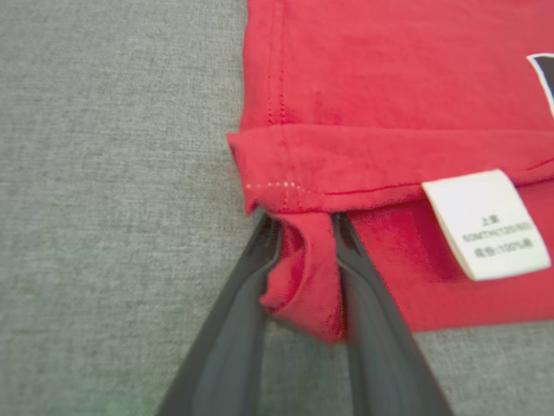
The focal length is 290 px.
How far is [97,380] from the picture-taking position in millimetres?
75

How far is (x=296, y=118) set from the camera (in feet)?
0.34

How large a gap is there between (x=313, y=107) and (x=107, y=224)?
8.0 centimetres

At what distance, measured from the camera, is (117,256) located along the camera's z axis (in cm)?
8.7

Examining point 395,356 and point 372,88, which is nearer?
point 395,356

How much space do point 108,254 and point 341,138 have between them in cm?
7.9

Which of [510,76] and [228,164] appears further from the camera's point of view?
[510,76]

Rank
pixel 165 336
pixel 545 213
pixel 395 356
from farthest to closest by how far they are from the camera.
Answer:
pixel 545 213
pixel 165 336
pixel 395 356

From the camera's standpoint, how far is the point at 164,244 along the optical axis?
8.9 cm

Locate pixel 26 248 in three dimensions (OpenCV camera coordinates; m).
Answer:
(-0.072, 0.012, 0.087)

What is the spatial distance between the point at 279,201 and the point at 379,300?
3.7 cm

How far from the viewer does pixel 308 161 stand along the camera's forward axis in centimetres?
8.9

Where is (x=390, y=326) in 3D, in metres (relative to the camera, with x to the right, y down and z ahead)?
(0.025, 0.026, 0.063)

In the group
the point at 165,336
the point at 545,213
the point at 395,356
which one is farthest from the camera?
the point at 545,213

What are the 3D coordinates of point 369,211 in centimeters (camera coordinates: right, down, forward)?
(3.1, 0.1, 9.5)

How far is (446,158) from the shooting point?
0.306 feet

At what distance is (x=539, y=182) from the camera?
105 millimetres

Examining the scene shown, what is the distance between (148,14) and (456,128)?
0.15 metres

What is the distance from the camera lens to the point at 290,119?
0.10 meters

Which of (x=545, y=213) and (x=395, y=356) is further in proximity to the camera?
(x=545, y=213)

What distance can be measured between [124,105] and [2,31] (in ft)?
0.25

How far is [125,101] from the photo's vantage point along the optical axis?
110 millimetres
